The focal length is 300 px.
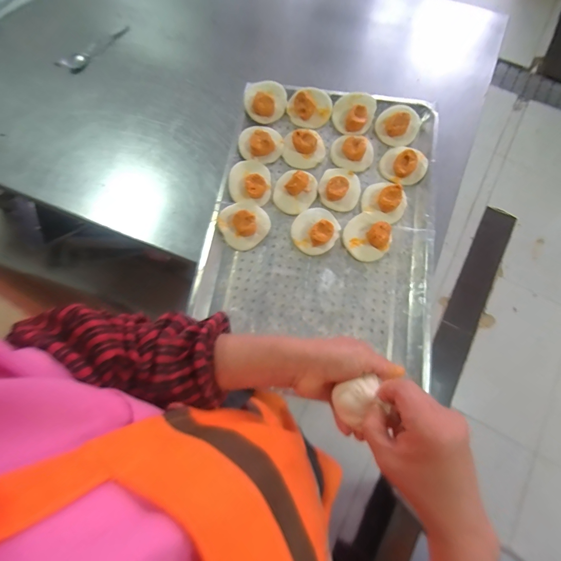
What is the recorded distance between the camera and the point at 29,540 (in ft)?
0.391

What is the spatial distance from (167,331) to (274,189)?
1.178 ft

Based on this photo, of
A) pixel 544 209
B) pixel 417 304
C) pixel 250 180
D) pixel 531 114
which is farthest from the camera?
pixel 531 114

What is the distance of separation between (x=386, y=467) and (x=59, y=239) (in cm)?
114.7

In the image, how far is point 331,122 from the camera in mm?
592

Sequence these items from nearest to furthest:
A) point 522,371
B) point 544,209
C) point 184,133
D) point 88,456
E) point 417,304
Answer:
point 88,456 < point 417,304 < point 184,133 < point 522,371 < point 544,209

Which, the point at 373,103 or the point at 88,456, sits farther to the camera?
the point at 373,103

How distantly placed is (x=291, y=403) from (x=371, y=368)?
3.249 feet

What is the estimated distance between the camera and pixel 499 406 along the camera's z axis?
1035 millimetres

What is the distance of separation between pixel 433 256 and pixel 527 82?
1.722 meters

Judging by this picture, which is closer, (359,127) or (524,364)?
(359,127)

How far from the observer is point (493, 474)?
0.970 m

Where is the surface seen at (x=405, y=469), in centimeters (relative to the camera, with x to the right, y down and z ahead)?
(8.6, 13.0, 20.4)

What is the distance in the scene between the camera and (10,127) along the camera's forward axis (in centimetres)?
62.2

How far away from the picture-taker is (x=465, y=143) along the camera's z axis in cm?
57.2

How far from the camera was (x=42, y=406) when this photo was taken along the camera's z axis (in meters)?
0.156

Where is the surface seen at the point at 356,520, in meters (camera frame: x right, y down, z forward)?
(0.245, 0.777, 0.961)

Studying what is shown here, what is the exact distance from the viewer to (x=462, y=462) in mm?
191

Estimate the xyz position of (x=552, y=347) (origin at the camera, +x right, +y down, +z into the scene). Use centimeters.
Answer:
(96.1, 23.5, 105.1)

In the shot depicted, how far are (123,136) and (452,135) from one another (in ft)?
2.149

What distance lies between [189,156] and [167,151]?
4.8cm

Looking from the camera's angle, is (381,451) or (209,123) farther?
(209,123)

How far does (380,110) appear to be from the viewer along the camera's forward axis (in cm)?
58.8
